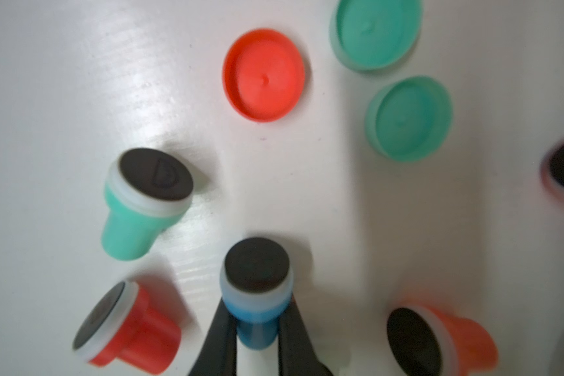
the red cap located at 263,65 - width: 2.7 centimeters
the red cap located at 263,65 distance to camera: 7.4 centimeters
